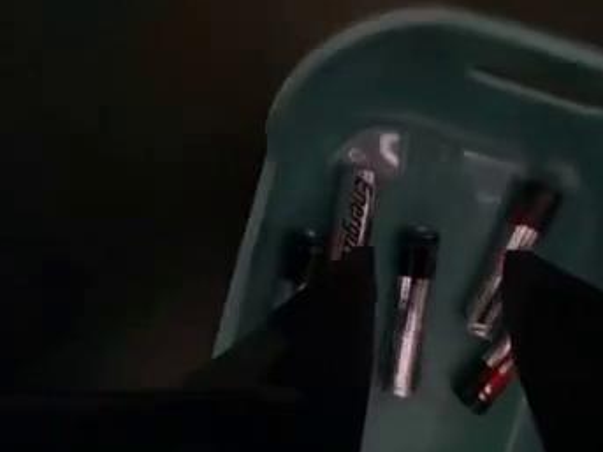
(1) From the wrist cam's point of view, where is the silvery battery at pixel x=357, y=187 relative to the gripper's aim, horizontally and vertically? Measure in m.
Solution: You'd go 0.017 metres left and 0.000 metres up.
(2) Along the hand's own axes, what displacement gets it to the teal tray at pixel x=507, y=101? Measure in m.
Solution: Should be 0.021 metres right, 0.023 metres up and 0.045 metres forward.
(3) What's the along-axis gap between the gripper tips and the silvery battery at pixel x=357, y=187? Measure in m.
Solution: About 0.045 metres, forward only.
